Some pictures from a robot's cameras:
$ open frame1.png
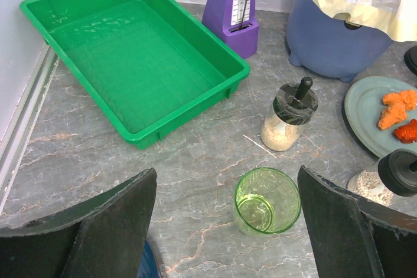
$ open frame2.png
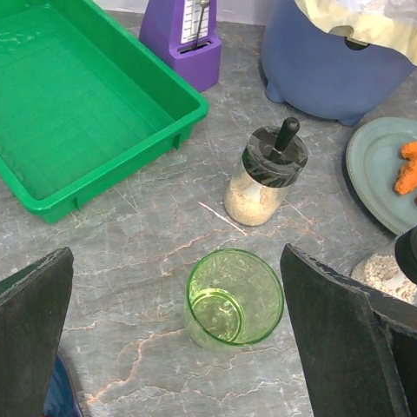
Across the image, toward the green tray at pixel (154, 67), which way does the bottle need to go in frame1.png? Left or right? left
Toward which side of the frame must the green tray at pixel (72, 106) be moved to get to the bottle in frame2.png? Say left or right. right
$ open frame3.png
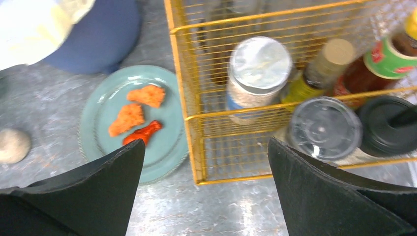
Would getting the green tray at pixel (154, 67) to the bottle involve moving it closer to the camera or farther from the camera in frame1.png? closer
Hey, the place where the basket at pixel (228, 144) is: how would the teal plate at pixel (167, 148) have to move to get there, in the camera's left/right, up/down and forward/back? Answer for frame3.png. right: 0.104 metres; up: 0.007 metres; forward: 0.003 metres
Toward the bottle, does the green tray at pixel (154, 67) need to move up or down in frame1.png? down
